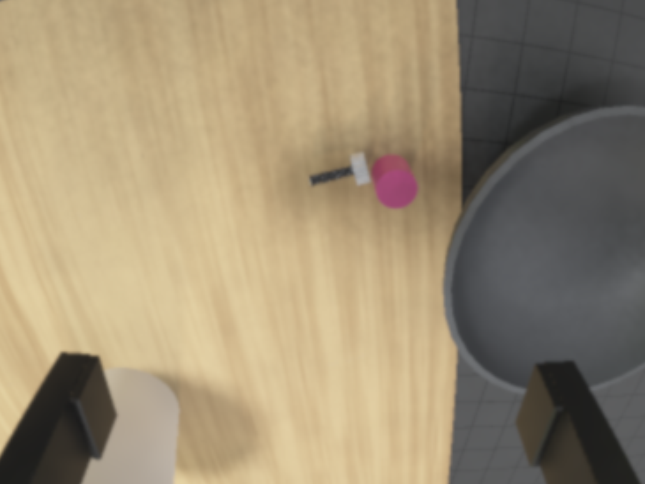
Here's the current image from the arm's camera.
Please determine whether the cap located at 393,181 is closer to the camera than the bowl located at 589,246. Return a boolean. true
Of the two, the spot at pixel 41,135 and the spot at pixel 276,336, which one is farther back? spot at pixel 276,336
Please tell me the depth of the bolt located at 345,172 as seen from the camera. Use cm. 20.3
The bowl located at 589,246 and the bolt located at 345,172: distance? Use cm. 11.6
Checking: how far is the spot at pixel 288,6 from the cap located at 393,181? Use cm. 7.3
